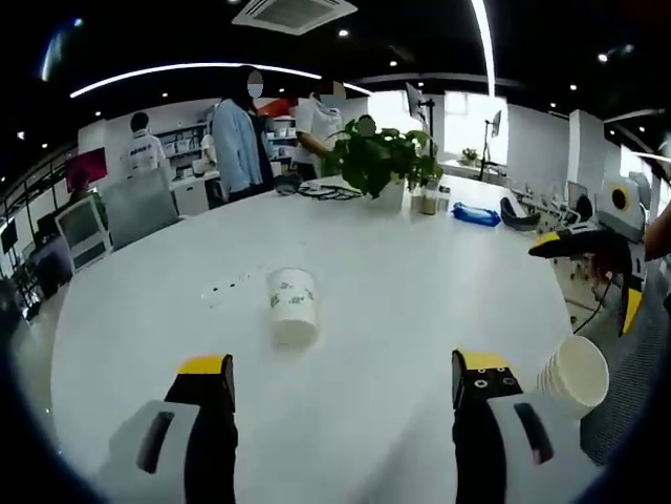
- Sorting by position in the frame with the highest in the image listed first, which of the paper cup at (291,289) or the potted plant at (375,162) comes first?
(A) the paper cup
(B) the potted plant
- B
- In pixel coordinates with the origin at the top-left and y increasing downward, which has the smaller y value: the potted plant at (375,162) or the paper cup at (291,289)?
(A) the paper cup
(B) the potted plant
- B
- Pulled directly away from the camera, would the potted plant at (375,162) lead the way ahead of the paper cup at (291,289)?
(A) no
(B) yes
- B
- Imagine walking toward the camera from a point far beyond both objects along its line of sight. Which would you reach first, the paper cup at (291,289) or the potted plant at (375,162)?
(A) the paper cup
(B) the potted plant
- B
